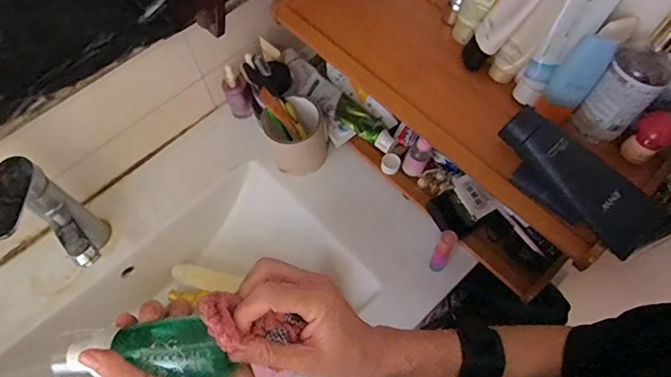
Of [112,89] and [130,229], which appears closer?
[112,89]

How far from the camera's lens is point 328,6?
606mm

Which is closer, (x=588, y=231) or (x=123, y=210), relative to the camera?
(x=588, y=231)

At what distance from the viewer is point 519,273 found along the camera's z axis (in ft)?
1.98

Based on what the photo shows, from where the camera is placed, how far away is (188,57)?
2.188ft

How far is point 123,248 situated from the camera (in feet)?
2.21

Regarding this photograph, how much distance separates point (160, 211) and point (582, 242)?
0.56m

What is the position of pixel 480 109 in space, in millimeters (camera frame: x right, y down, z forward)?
(166, -90, 532)

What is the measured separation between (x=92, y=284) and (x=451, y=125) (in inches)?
20.80

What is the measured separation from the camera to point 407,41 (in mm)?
579

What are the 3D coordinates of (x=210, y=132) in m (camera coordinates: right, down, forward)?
(-0.197, -0.089, 0.732)

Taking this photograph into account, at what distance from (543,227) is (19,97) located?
1.912ft

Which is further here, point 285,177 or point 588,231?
point 285,177

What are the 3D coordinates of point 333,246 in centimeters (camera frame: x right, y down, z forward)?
(-0.3, 8.4, 66.6)

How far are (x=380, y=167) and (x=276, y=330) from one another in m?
0.39

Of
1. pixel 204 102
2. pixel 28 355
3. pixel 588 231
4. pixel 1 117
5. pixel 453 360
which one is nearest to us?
pixel 453 360

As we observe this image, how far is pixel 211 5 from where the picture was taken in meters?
0.55

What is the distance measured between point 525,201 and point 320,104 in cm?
33.5

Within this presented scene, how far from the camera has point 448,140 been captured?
0.53 metres

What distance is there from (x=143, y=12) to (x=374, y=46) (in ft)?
0.89

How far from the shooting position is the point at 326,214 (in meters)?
0.68

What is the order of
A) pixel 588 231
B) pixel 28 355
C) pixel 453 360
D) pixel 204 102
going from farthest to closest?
pixel 204 102 → pixel 28 355 → pixel 588 231 → pixel 453 360

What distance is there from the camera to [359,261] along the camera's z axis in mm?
647
